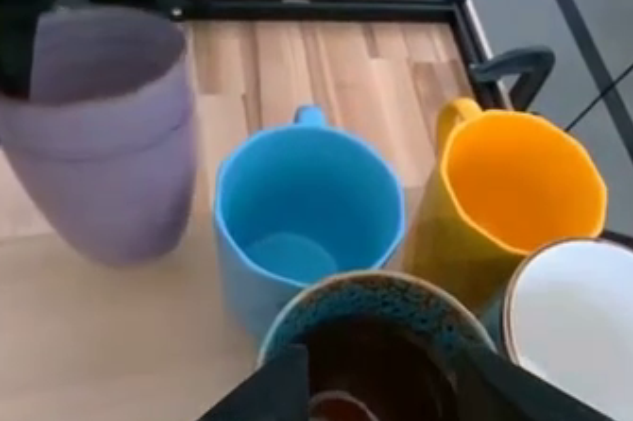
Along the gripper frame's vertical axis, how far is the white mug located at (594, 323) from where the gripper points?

0.058 meters down

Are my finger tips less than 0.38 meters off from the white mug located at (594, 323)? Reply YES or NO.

YES

